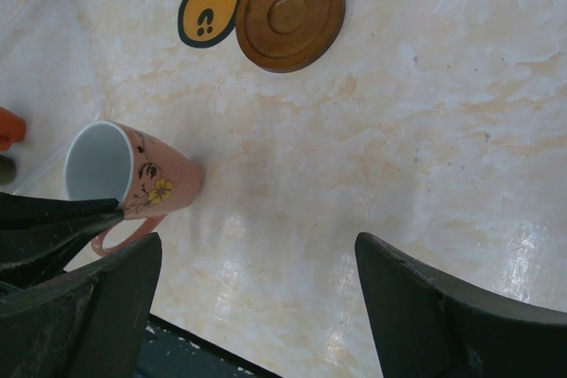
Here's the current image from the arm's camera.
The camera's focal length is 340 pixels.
the brown wooden coaster @ (288, 29) offset from gripper (L/R): 2.5 cm right
the pink floral cup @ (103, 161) observed depth: 30.1 cm
lateral correction for the pink floral cup: Left
remaining fingertip advance to the brown wooden coaster @ (288, 29): 24.6 cm
